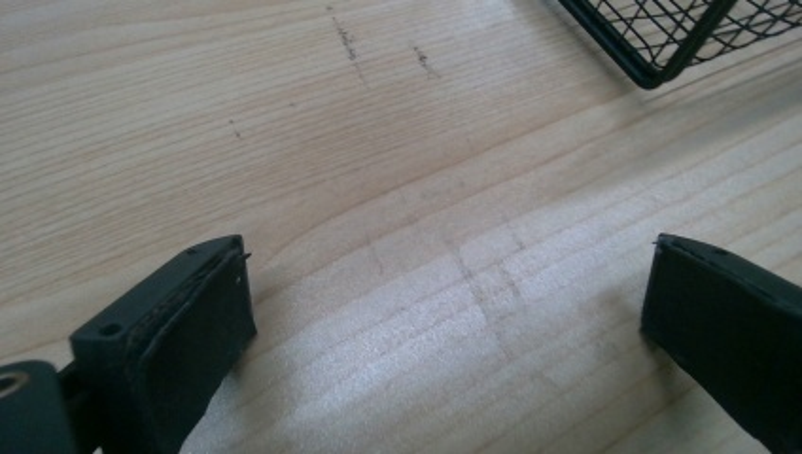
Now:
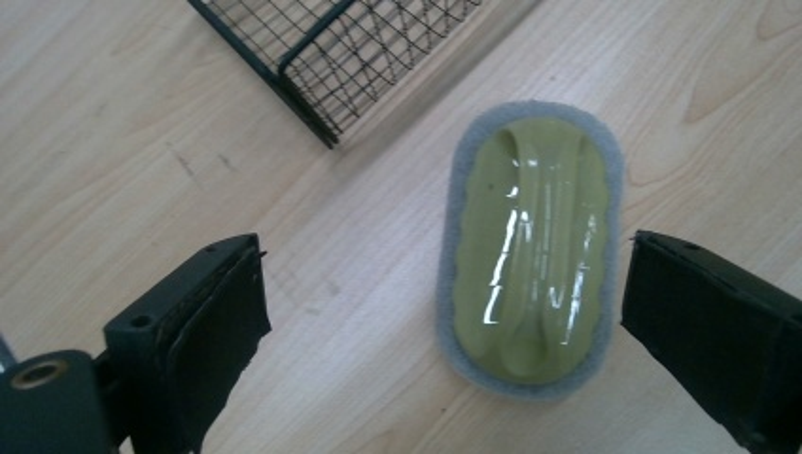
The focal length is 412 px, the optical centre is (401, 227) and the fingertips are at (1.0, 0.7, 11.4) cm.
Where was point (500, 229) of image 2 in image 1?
out of view
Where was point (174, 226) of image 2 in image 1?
[289, 120]
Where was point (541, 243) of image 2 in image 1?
out of view
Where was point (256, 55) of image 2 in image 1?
out of view
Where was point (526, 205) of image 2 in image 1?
out of view
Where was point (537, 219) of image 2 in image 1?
out of view
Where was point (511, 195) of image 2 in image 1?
out of view
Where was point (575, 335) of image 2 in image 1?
out of view
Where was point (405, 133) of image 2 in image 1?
[771, 117]
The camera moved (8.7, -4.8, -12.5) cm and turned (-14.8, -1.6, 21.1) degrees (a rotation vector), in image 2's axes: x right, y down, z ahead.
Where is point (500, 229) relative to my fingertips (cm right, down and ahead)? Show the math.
Match in image 1: out of view, so can't triangulate
Estimated depth ≈ 17.7 cm
Right of the camera = (x - centre x) * depth / focal length = (500 - 401) * 17.7 / 412 = 4.3 cm
Down from the camera = (y - centre y) * depth / focal length = (229 - 227) * 17.7 / 412 = 0.1 cm
From the fingertips = (right, down, depth) - fingertips = (4.3, 0.1, 17.7) - (1.0, 0.7, 11.4) = (3.3, -0.6, 6.3) cm
Between the fingers? no
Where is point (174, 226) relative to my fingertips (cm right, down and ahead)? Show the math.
Match in image 1: (289, 120)
Lens distortion: small
With the camera's turn undone = (289, 120) rotated by (14.8, 1.6, -21.1) degrees = (237, 52)
Parallax in y = 52 - 226 = -174 px
Pixels from centre = 52 - 227 = -175 px
Depth = (focal length * move down - pixels from centre * move ahead) / parallax = (412 * (-4.8) - (-175) * (-12.5)) / (-174) = (-1977.6 - 2187.5) / (-174) = -4165.1 / (-174) = 23.9 cm
Right of the camera = (x - centre x) * depth / focal length = (174 - 401) * 23.9 / 412 = -13.2 cm
Down from the camera = (y - centre y) * depth / focal length = (226 - 227) * 23.9 / 412 = -0.1 cm
From the fingertips = (right, down, depth) - fingertips = (-13.2, -0.1, 23.9) - (1.0, 0.7, 11.4) = (-14.2, -0.8, 12.5) cm
Between the fingers? no
